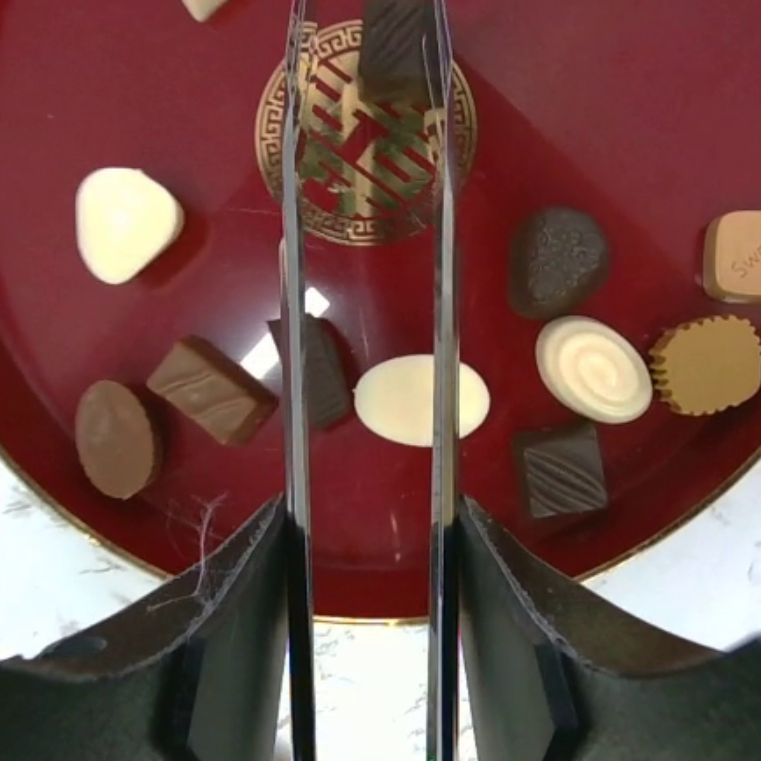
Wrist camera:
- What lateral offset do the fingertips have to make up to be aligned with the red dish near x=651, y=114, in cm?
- right 8.5 centimetres
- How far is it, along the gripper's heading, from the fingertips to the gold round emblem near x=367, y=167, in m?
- approximately 0.121 metres
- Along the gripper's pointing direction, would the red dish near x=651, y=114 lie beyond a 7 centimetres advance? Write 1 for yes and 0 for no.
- 1
